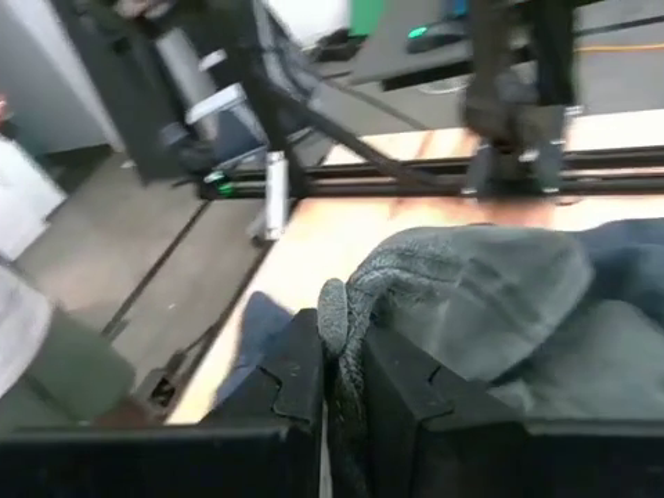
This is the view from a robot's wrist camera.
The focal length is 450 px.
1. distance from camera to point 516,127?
0.59 m.
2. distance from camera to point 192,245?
2.61 m.
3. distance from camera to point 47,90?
3.79 m.
